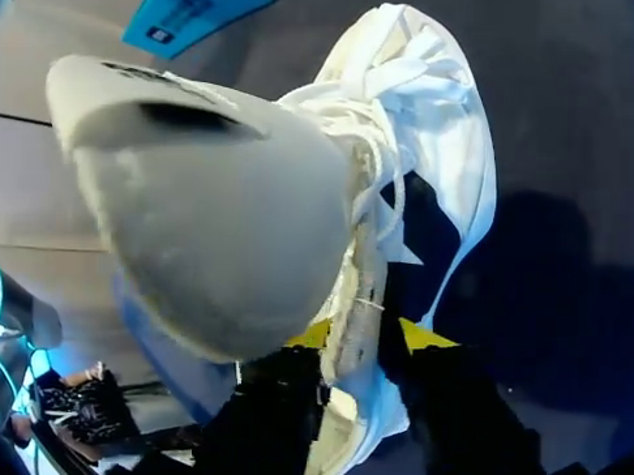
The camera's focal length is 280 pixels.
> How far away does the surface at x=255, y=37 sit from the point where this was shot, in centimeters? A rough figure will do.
Roughly 27 centimeters.
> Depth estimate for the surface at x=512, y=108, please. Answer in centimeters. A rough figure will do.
Roughly 12 centimeters.
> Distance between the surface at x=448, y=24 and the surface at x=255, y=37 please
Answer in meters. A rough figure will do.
Roughly 0.24 meters.
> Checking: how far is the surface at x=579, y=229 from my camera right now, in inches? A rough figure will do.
Roughly 4 inches.
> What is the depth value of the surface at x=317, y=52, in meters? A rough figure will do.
Roughly 0.21 meters.
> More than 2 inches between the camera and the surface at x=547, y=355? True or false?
True.
